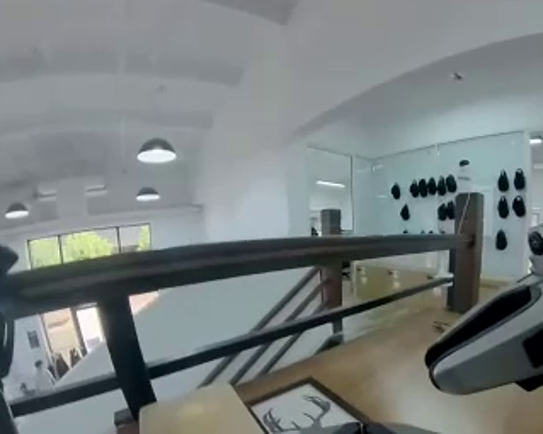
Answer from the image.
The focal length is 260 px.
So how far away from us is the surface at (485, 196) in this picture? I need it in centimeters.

257.5 cm

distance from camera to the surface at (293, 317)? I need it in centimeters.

219.8 cm

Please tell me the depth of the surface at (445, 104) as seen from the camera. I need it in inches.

117.3 in

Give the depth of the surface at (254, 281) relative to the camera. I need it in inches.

87.3 in

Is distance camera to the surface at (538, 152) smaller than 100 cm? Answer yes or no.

no

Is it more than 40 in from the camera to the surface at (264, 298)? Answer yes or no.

yes

